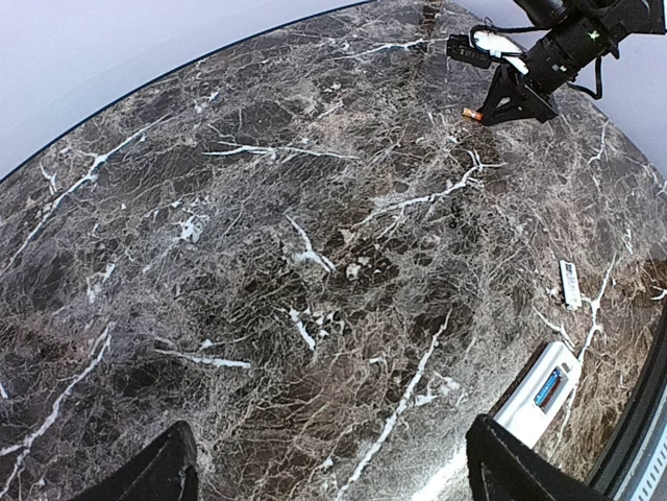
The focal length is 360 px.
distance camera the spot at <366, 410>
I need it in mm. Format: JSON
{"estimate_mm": 271}

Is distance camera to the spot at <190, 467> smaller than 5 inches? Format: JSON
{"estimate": true}

